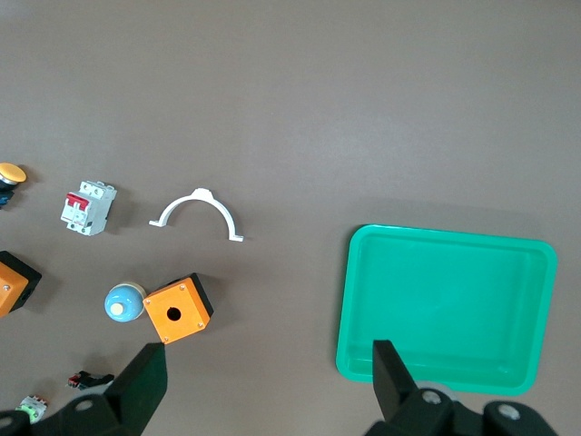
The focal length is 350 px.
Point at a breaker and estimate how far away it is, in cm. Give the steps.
Location: (85, 211)
Opposite edges: (78, 232), (95, 183)
Size in pixels = √((95 - 78)² + (232 - 183)²) = 52 px
True size ≈ 7.8 cm
Distance from the camera = focal length × true size / size in pixels = 350 × 7.8 / 52 = 52.5 cm
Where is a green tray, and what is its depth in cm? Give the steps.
Location: (458, 300)
Opposite edges: (343, 300), (546, 320)
Size in pixels = √((546 - 343)² + (320 - 300)²) = 204 px
True size ≈ 33.2 cm
Distance from the camera = focal length × true size / size in pixels = 350 × 33.2 / 204 = 57.0 cm
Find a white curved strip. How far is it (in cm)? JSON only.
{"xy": [202, 194], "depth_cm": 56.0}
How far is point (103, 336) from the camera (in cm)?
60.4
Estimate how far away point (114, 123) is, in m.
0.562
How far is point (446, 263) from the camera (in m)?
0.584
